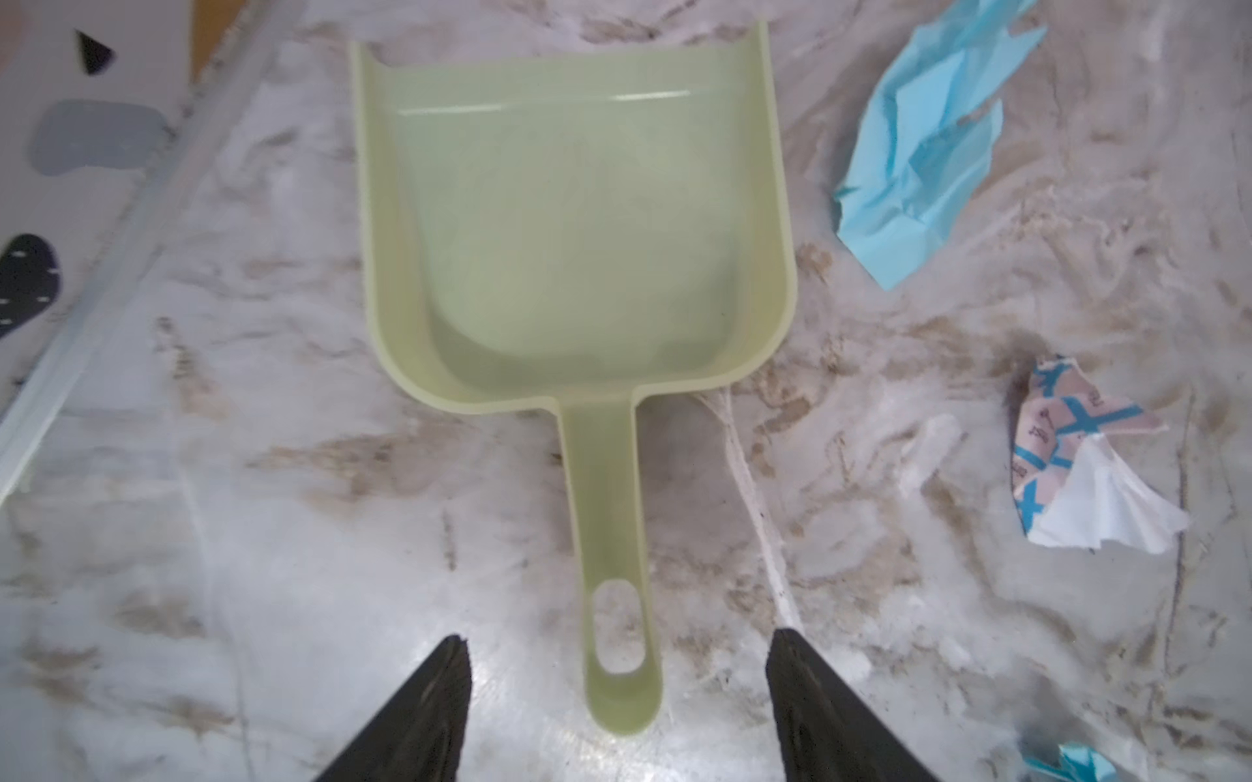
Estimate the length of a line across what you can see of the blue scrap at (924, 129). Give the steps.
Physical size ~ 3.8 cm
Opposite edges: (867, 106), (991, 157)
Size in the image = sqrt((991 - 867)**2 + (157 - 106)**2) = 134 px
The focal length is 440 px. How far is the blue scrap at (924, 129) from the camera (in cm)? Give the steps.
Distance from the camera = focal length * physical size / size in the image = 440 * 3.8 / 134 = 12.5 cm
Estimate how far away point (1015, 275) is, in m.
0.150
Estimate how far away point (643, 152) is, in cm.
14.8
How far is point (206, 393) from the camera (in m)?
0.141
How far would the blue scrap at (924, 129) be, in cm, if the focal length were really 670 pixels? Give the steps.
Distance from the camera = focal length * physical size / size in the image = 670 * 3.8 / 134 = 19.0 cm
